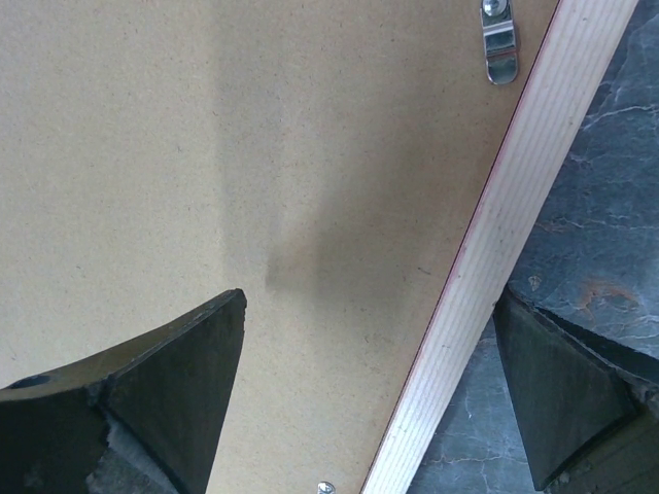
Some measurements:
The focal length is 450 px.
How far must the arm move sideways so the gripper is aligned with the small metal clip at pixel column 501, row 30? 3.7 centimetres to the right to line up with the small metal clip at pixel column 501, row 30.
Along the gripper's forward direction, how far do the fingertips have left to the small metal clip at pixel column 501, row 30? 4.2 centimetres ahead.
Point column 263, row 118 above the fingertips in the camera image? Yes.
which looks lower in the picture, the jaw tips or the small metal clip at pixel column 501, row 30 In the picture, the jaw tips appear lower than the small metal clip at pixel column 501, row 30.
